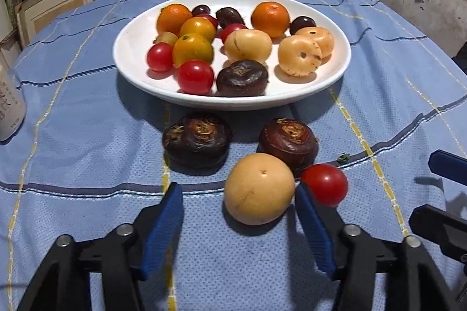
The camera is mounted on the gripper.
If the robot picked up the tan fruit seen at (299, 56) and carried it over to the pale yellow fruit seen at (259, 186), would it move up or down in the image? Answer: Down
Is the pale yellow fruit seen at (259, 186) too wide to be grasped by fingers that can open only to 2.3 centimeters? Answer: Yes
Suppose the pale yellow fruit seen at (259, 186) doesn't move. Would the white oval plate seen at (136, 38) have to travel farther from the camera or closer to the camera to reach it? Answer: Closer
Using the pale yellow fruit seen at (259, 186) as the baseline, is the tan fruit seen at (299, 56) closer to the camera or farther from it? Answer: Farther
Tell me whether the white oval plate seen at (136, 38) is left or right of the tan fruit seen at (299, 56) in the image. Answer: Left
Compared to the pale yellow fruit seen at (259, 186), is the white oval plate seen at (136, 38) down or up on screen? Answer: Up
hey, in this photo is the pale yellow fruit seen at (259, 186) on the left or right side of the white oval plate seen at (136, 38)? Answer: Right
